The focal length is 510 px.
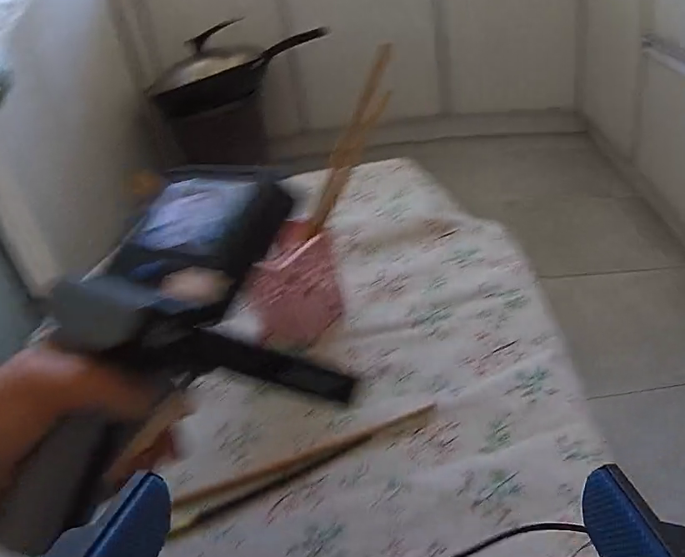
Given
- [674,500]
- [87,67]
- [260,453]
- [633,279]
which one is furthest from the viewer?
[87,67]

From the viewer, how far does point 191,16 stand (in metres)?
1.244

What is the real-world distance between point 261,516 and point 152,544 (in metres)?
0.284

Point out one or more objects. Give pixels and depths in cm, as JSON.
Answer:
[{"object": "lidded wok", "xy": [221, 69], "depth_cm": 108.3}, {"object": "holder", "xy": [304, 290], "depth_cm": 47.0}]

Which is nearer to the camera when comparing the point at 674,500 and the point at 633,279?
the point at 674,500

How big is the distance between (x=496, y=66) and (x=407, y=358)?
45.05 inches

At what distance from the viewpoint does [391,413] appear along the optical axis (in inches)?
16.25

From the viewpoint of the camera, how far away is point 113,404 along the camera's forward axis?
0.630ft

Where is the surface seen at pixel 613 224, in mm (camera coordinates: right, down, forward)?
(595, -131, 1021)

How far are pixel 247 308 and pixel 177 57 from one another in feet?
3.518

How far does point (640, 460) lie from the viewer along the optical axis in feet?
1.901

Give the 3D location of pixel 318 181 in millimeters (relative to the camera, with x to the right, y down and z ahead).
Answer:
(-36, -145, 760)

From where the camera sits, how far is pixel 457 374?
0.433 m

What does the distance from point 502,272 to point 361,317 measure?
0.525 feet

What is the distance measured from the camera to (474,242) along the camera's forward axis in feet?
1.929

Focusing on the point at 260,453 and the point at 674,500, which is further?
the point at 674,500

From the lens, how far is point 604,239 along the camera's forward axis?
0.982 metres

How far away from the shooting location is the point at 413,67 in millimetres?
1335
